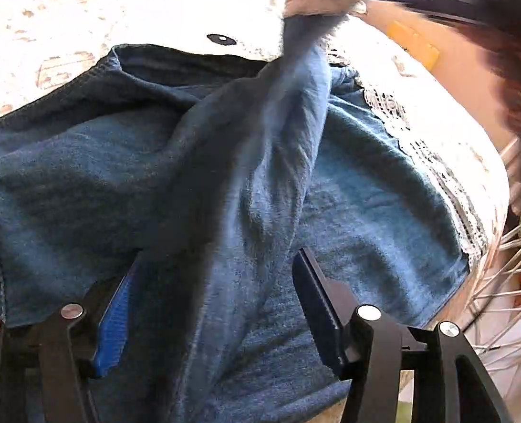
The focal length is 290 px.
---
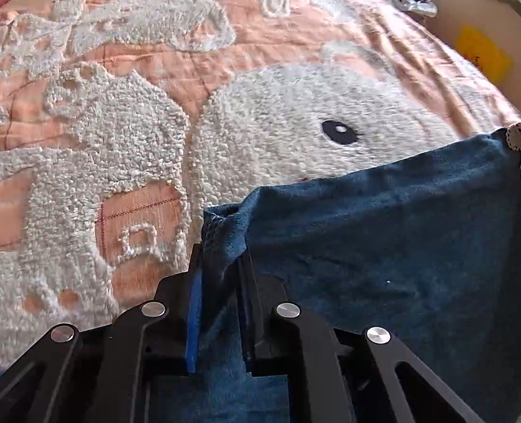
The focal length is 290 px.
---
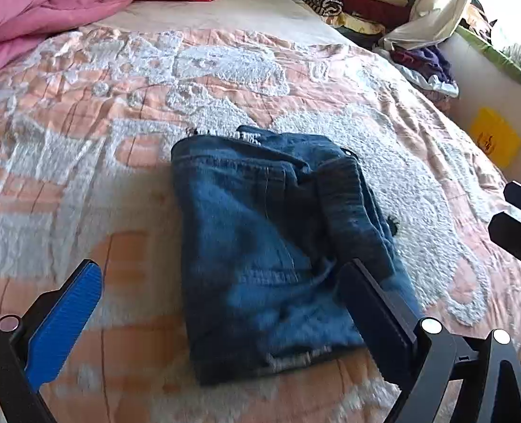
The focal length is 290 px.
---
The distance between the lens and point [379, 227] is two hundred three millimetres.
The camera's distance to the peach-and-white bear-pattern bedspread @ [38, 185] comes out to two hundred twelve millimetres.
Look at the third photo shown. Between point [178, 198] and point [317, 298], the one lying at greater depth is point [178, 198].
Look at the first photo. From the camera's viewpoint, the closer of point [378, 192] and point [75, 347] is point [75, 347].
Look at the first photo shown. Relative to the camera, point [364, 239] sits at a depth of one hundred sixty-seven millimetres.
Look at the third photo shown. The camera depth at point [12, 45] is three hundred fifty-three millimetres.
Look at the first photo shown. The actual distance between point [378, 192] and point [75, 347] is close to one hundred eighty-nine millimetres.
